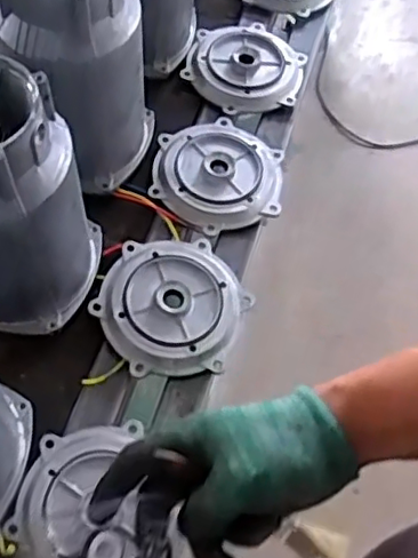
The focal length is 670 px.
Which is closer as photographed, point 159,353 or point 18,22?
point 18,22

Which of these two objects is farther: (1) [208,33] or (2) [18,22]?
(1) [208,33]

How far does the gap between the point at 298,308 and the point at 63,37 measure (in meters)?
1.063

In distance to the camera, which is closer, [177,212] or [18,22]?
[18,22]

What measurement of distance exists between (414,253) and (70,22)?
132.4cm

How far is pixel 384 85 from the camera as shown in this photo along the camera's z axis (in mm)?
1922

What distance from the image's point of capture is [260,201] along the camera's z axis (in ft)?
2.141

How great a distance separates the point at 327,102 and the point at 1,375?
1512 mm

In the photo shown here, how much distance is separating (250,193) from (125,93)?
15.4 centimetres

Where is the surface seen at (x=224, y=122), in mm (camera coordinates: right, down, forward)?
(15, -163, 701)

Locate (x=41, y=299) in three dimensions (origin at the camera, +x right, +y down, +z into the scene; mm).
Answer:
(-139, 16, 550)

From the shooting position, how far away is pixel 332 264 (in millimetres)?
1611

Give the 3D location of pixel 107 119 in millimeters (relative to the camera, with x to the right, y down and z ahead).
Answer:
(-90, -142, 587)

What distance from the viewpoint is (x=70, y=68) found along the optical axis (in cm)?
51.3

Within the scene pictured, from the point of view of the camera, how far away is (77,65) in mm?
515

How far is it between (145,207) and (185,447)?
27.1cm

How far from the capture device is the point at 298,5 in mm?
804

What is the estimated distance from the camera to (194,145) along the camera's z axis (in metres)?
0.675

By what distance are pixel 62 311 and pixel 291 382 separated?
2.787ft

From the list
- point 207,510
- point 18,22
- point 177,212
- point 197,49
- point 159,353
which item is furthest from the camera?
point 197,49

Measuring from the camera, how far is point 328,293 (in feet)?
5.069

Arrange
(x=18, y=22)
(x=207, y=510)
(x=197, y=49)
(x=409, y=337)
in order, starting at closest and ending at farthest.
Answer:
(x=207, y=510) < (x=18, y=22) < (x=197, y=49) < (x=409, y=337)

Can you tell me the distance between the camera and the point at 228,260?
62.9 cm
